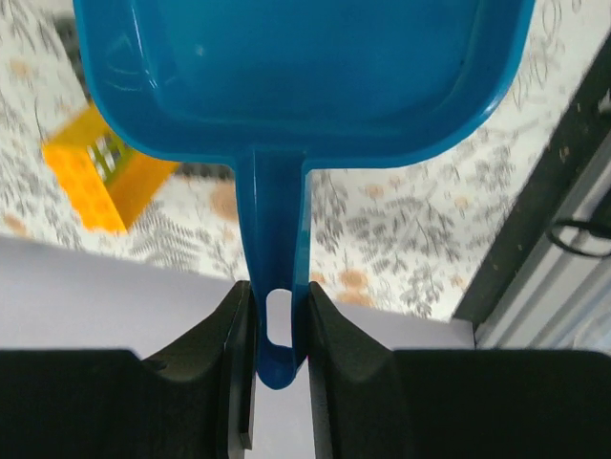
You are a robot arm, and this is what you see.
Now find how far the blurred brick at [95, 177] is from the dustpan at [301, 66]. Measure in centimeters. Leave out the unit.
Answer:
15.8
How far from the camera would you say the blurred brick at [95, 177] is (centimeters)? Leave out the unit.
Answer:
22.7
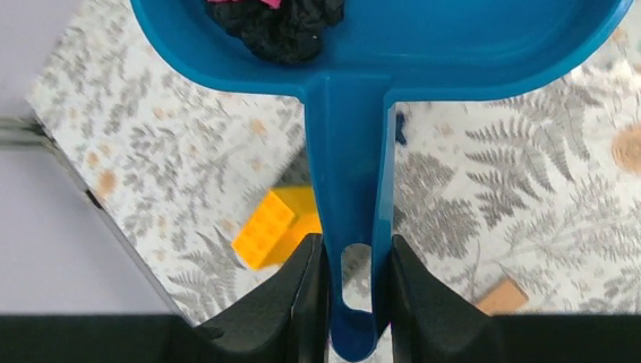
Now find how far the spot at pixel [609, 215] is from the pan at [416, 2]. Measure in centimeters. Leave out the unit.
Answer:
34.3
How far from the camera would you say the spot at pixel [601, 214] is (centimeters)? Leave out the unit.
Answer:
38.3
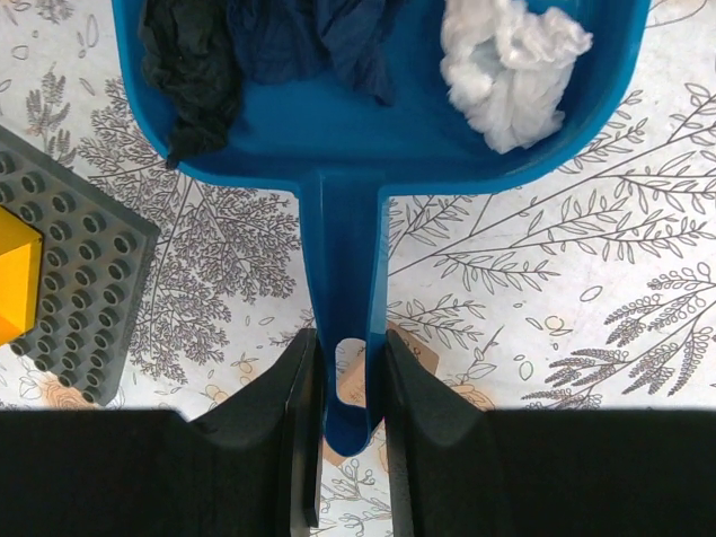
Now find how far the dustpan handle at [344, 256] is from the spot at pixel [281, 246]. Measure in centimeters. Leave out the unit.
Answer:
7.7
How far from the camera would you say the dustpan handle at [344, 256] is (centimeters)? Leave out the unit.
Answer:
12.1
